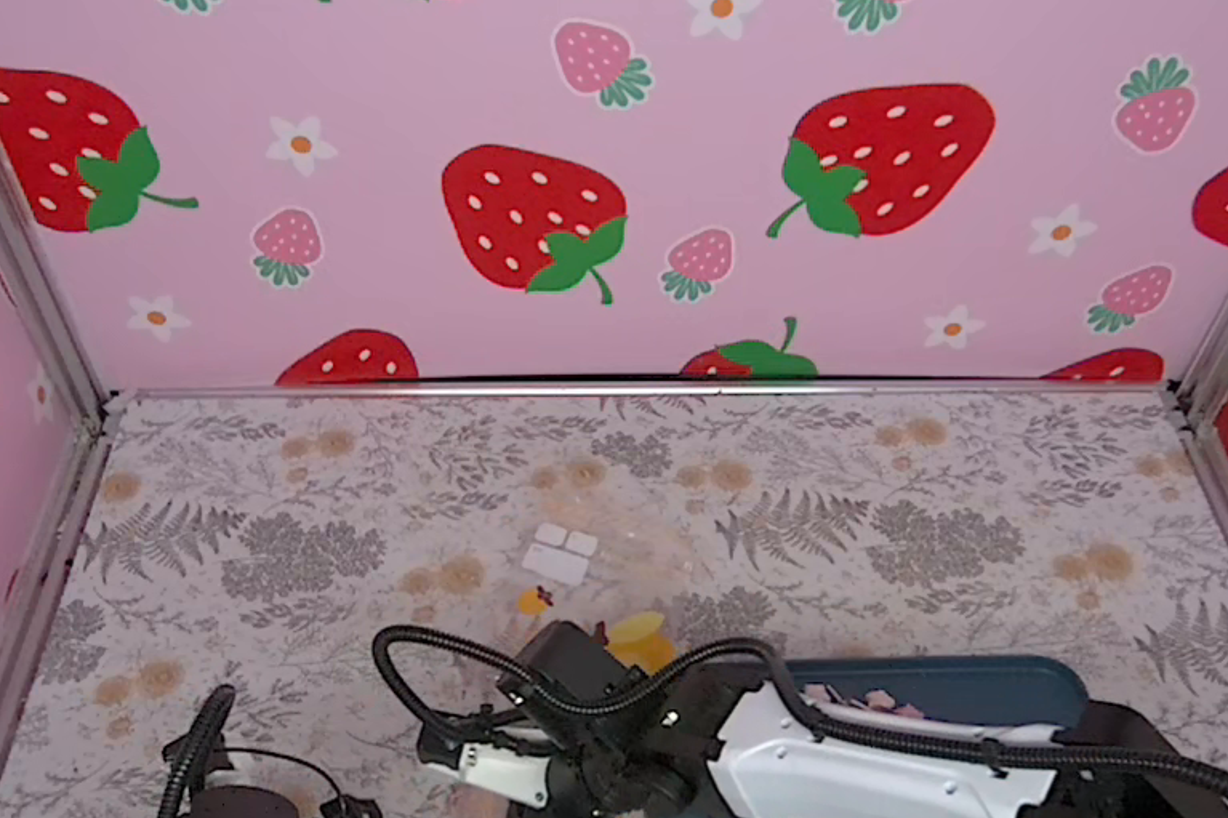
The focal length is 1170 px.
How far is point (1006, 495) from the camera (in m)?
1.165
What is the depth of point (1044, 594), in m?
1.086
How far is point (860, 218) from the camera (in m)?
1.137
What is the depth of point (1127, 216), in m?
1.116
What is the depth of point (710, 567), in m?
1.107
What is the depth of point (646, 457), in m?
1.197
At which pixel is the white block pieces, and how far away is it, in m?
(554, 551), 1.067 m
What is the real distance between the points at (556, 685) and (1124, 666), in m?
0.609
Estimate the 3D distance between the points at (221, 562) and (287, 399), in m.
0.220
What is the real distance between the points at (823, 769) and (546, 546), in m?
0.514
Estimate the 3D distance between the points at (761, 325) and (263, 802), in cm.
79.1
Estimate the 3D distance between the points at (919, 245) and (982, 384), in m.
0.212
